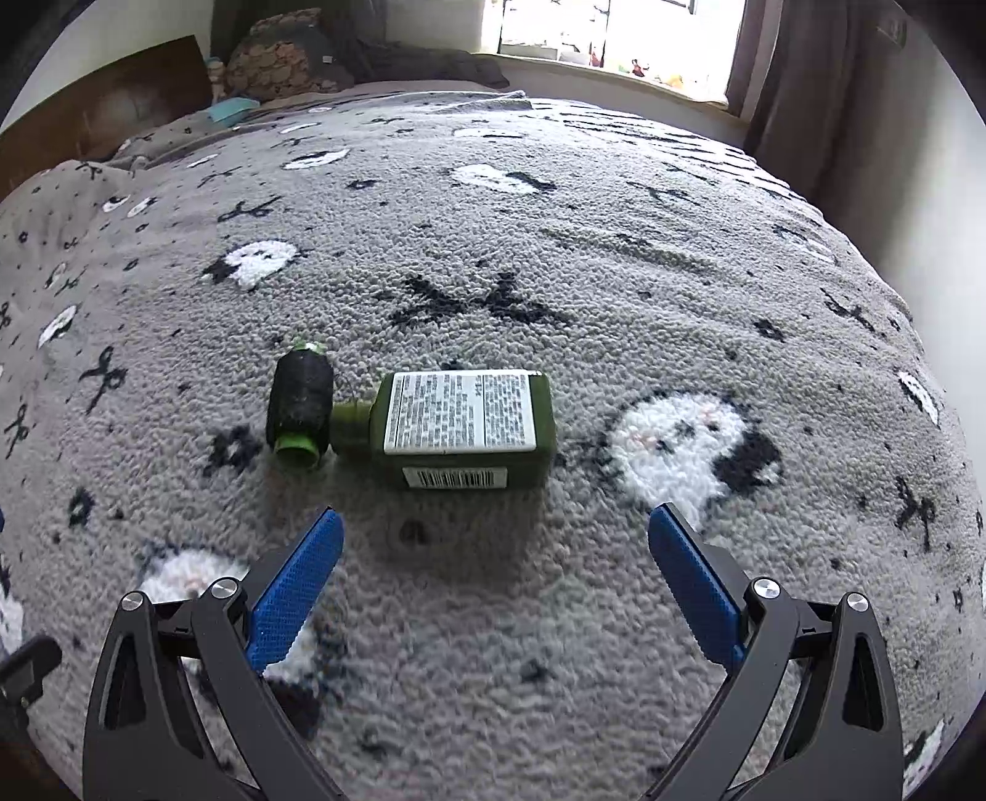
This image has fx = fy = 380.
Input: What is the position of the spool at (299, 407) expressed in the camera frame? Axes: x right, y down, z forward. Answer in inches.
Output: (-2.9, 0.0, 5.2)
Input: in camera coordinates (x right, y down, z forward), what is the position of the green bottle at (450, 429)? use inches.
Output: (-0.5, 0.3, 5.0)
